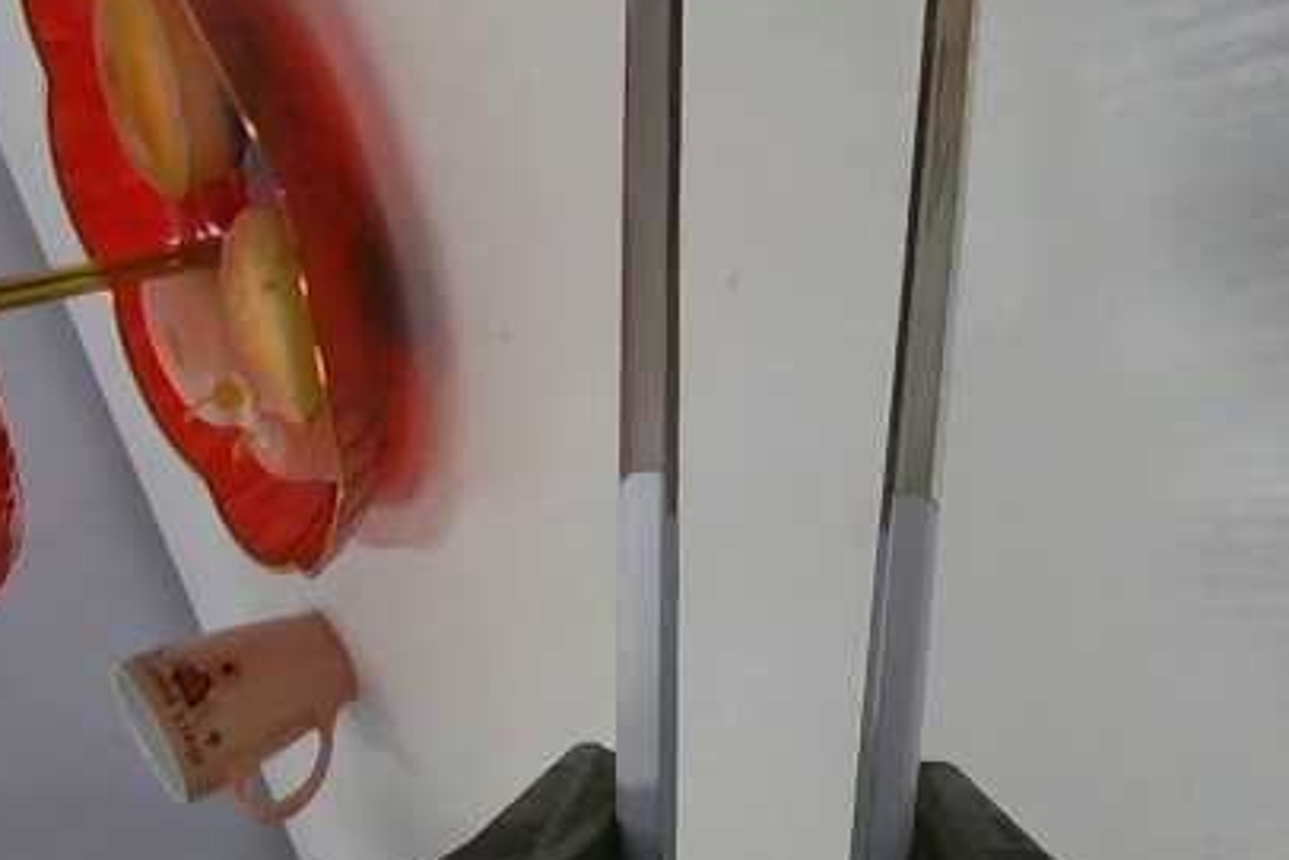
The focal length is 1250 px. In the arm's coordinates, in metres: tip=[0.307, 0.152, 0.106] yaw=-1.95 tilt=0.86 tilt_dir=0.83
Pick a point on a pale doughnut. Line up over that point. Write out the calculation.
Pale doughnut: at (163, 87)
Where the gripper would land: (1200, 510)
Error right in the image ≈ -0.343 m
Error up in the image ≈ 0.020 m
Image right, in the arm's axes = (cos(yaw), sin(yaw)) = (cos(-1.95), sin(-1.95)) = (-0.370, -0.929)
Image up, in the arm's axes = (-sin(yaw), cos(yaw)) = (0.929, -0.370)
Move = error right × image right + error up × image up = -0.343 × (-0.370, -0.929) + 0.020 × (0.929, -0.370) = (0.145, 0.311) m
Target = tip + move = (0.307, 0.152) + (0.145, 0.311) = (0.452, 0.463) m
Distance to move = √(0.145² + 0.311²) = 0.343 m
Lined up before the move (within 0.02 m)? 0.343 ≥ 0.02, so no
